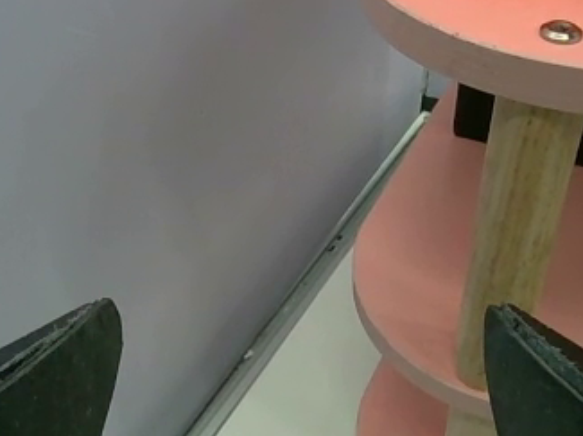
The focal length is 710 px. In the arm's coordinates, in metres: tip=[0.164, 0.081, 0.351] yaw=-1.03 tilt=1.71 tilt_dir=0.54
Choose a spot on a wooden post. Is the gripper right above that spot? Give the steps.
Wooden post: at (533, 142)
Spot straight below the gripper: below the image
Offset right in the image ≈ 0.067 m
Offset up in the image ≈ 0.083 m
Image right, in the arm's axes = (cos(yaw), sin(yaw)) = (cos(-1.03), sin(-1.03)) = (0.515, -0.857)
Image up, in the arm's axes = (-sin(yaw), cos(yaw)) = (0.857, 0.515)
Move = offset right * image right + offset up * image up = 0.067 * (0.515, -0.857) + 0.083 * (0.857, 0.515) = (0.106, -0.015) m
New position = tip + move = (0.164, 0.081) + (0.106, -0.015) = (0.270, 0.066) m
Length of the move = sqrt(0.106^2 + (-0.015)^2) = 0.107 m
Lined up (within 0.02 m)? 0.107 >= 0.02, so no
